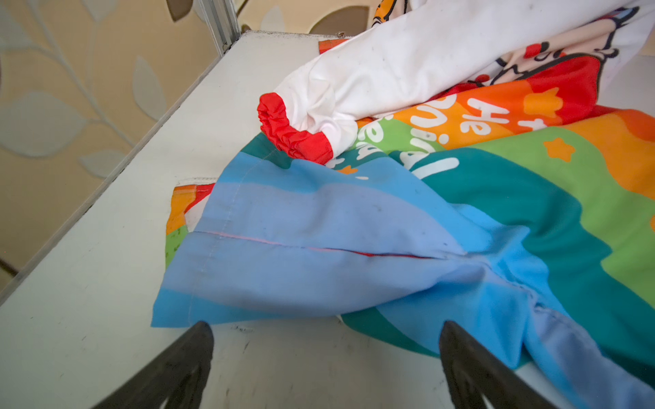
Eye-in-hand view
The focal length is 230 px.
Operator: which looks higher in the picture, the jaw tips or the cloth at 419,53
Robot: the cloth at 419,53
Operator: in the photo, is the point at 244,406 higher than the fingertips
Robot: no
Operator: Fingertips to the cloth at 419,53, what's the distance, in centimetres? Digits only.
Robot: 21.1
